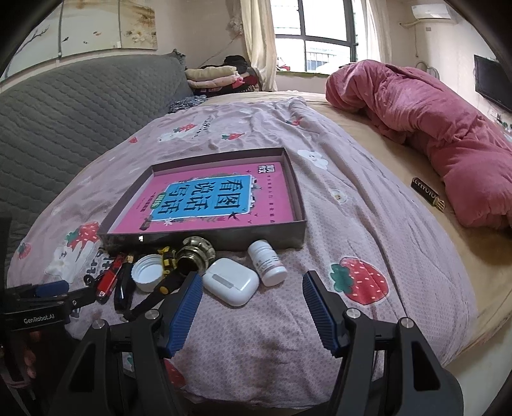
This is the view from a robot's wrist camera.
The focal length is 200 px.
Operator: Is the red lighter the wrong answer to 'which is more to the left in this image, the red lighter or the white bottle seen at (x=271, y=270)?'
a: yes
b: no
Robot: b
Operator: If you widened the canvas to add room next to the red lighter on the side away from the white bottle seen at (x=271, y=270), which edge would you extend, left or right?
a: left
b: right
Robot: a
